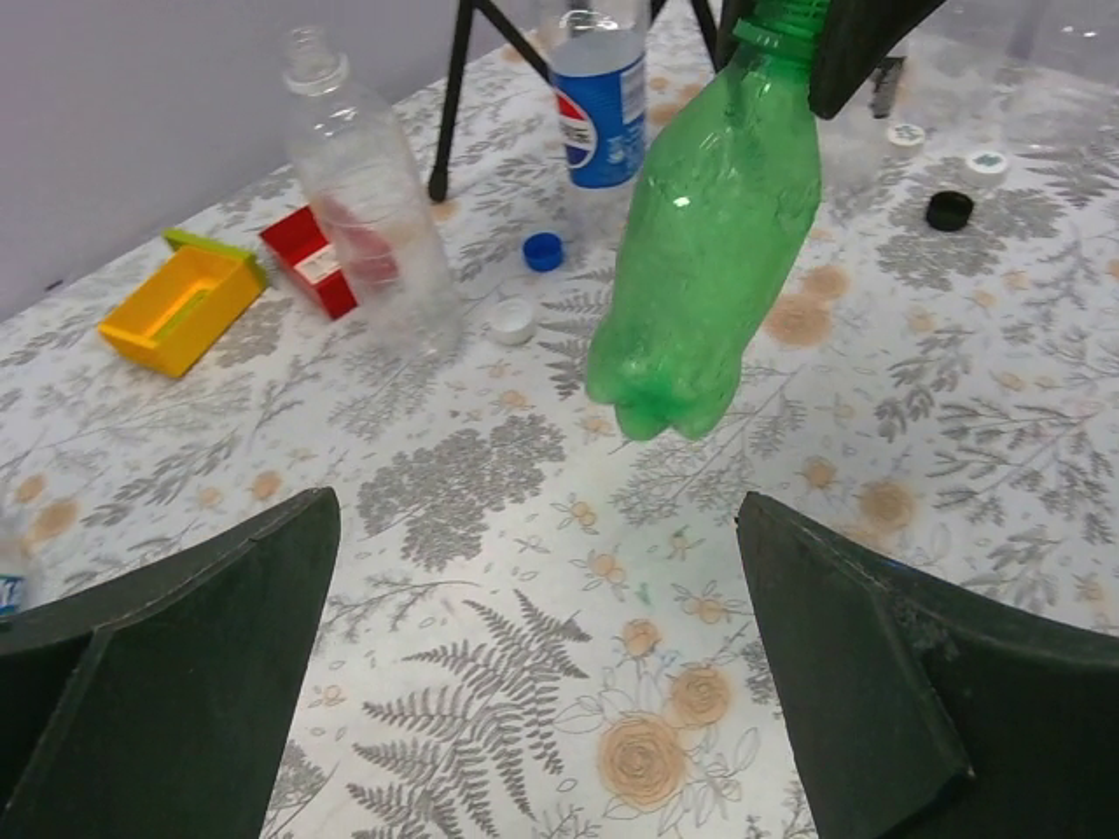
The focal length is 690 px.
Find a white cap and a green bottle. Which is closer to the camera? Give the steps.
White cap: at (511, 318), depth ~ 47.1 cm
Green bottle: at (728, 187), depth ~ 21.6 cm
Depths: 21.6 < 47.1
Answer: green bottle
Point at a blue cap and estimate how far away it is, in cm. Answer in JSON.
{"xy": [542, 249], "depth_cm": 51.2}
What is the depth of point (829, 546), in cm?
10.9
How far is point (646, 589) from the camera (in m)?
0.362
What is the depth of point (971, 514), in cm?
36.1
